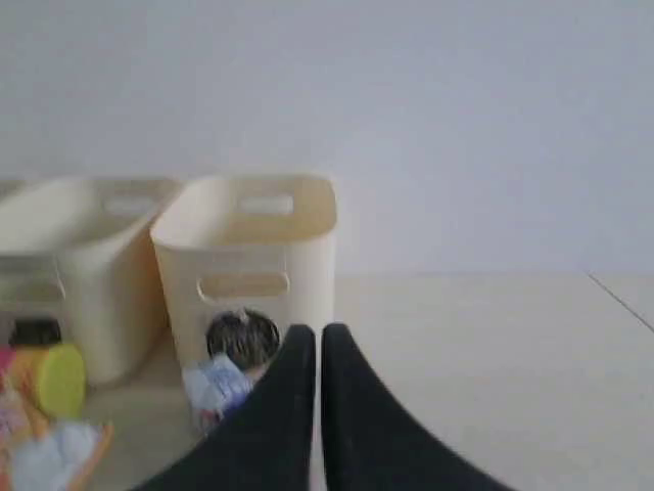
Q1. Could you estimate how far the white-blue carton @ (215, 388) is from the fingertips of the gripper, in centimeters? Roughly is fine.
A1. Around 32 cm, I'd say.

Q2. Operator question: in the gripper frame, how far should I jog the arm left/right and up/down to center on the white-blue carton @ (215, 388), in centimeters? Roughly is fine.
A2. Go 9 cm left and 19 cm down.

